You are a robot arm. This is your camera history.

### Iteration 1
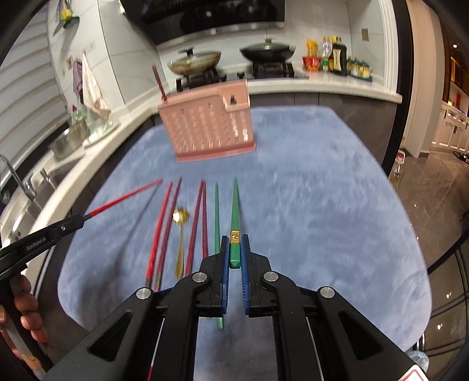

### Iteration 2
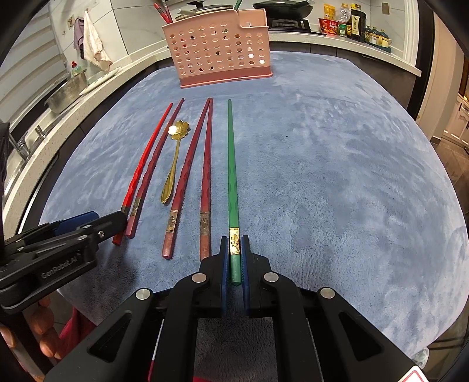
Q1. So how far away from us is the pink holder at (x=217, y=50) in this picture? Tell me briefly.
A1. About 24.0 cm.

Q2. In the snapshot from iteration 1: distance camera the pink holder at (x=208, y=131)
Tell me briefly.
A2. About 35.0 cm from the camera.

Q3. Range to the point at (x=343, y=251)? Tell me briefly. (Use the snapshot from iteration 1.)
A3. It's about 20.1 cm away.

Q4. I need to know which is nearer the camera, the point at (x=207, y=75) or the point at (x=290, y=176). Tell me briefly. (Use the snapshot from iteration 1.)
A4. The point at (x=290, y=176).

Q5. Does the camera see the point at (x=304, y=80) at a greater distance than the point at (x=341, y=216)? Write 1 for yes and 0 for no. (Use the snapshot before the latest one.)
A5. 1

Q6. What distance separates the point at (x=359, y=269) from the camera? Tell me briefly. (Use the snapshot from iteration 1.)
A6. 17.8 cm, roughly.

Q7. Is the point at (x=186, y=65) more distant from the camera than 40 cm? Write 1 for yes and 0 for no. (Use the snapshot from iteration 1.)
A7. 1

